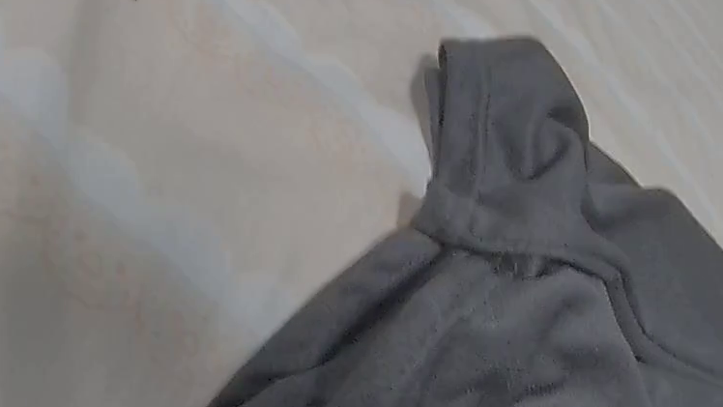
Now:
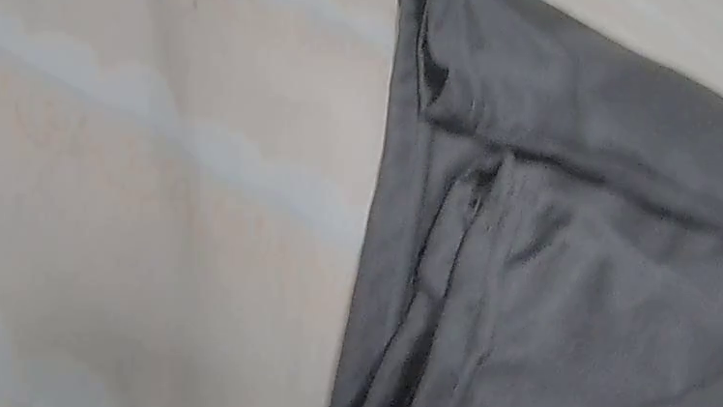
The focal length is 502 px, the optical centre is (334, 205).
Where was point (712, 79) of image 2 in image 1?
[682, 204]
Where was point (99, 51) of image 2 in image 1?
[9, 28]
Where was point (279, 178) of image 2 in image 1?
[161, 224]
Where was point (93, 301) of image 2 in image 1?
out of view
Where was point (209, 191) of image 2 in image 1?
[76, 223]
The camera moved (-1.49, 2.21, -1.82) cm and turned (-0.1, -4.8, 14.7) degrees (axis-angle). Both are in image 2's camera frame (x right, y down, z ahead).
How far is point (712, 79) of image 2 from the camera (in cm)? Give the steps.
In image 1: (682, 204)
Lens distortion: too large to triangulate
Estimated depth ≈ 26.2 cm
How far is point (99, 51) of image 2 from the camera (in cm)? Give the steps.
In image 1: (9, 28)
Lens distortion: too large to triangulate
Estimated depth ≈ 14.4 cm
